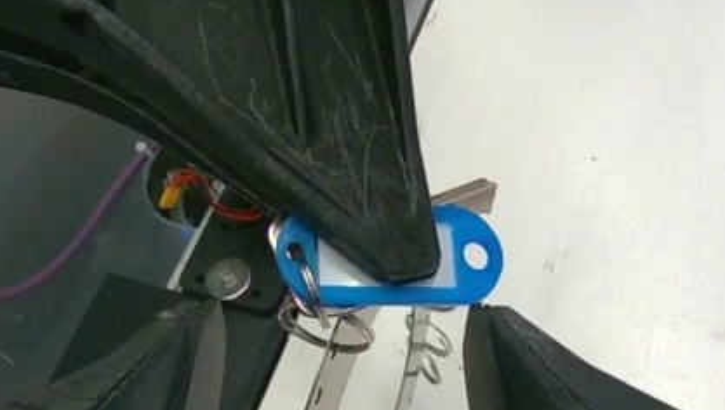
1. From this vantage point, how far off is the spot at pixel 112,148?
Approximately 56.8 centimetres.
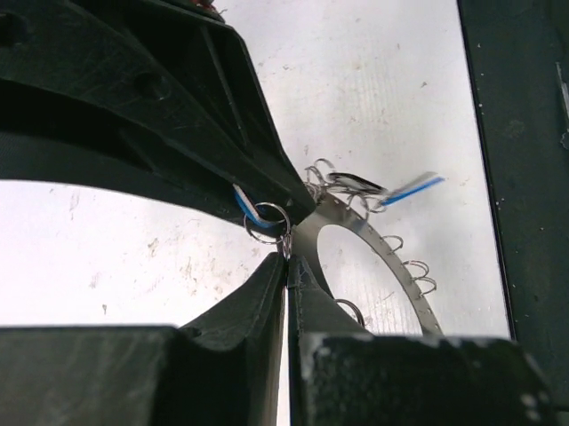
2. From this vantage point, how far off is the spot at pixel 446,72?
Approximately 34.1 centimetres.
